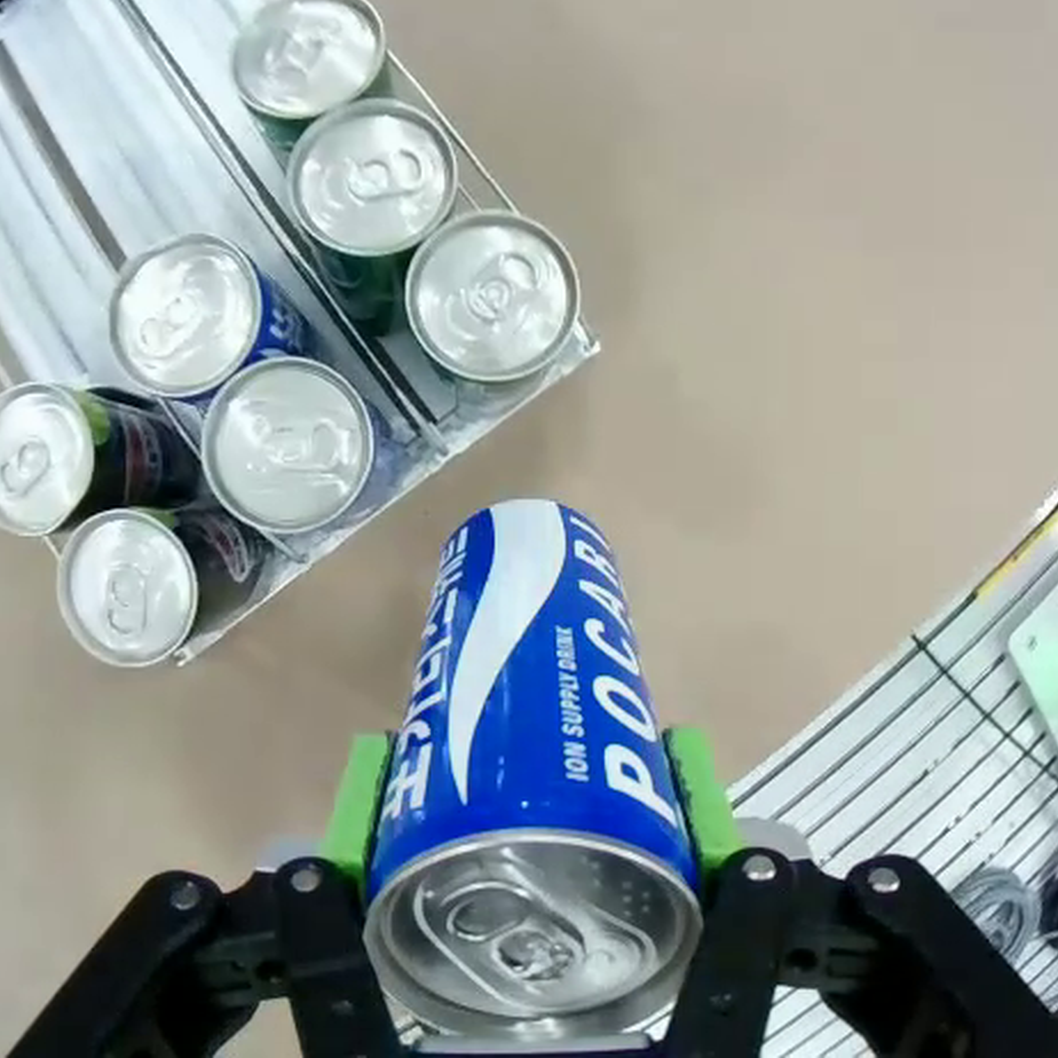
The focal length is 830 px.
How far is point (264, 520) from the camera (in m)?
0.235
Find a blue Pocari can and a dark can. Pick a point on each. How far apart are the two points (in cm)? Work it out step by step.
Blue Pocari can: pixel (534, 908), depth ≈ 10.2 cm
Dark can: pixel (60, 452), depth ≈ 24.3 cm
Difference in the image plane ≈ 17.4 cm
Depth difference = 24.3 − 10.2 = 14.1 cm
Straight-line distance = √(difference in the image plane² + depth difference²) = √(17.4² + 14.1²) = 22.4 cm
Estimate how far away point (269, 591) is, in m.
0.370
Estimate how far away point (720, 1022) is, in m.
0.076
